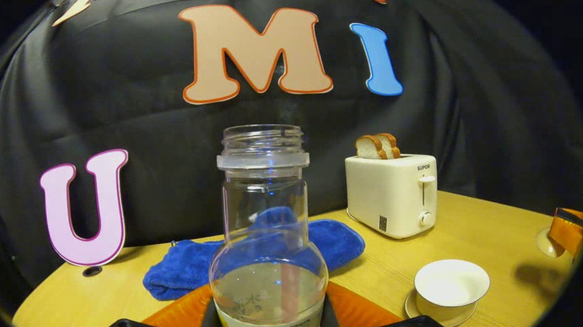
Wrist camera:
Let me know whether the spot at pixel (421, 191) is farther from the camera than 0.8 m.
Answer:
nope
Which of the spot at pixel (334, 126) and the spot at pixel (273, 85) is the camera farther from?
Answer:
Seen from the camera, of the spot at pixel (334, 126) and the spot at pixel (273, 85) the further one is the spot at pixel (334, 126).
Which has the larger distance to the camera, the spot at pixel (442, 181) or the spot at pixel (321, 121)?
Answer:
Out of the spot at pixel (442, 181) and the spot at pixel (321, 121), the one further from the camera is the spot at pixel (442, 181).
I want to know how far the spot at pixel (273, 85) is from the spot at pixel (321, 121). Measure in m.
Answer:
As the crow flies, the spot at pixel (273, 85) to the spot at pixel (321, 121) is 0.159 m.
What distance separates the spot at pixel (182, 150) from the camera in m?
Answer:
The distance from the camera to the spot at pixel (182, 150) is 0.445 m.
